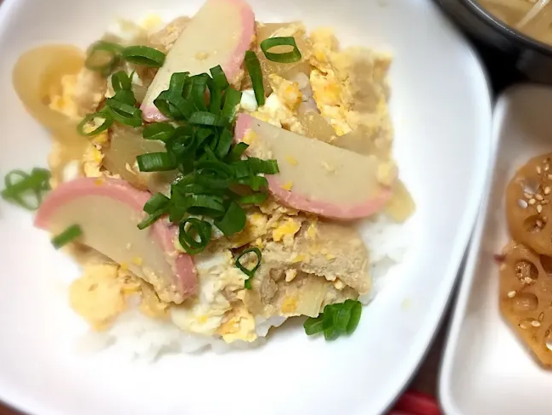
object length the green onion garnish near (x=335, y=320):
0.019 m
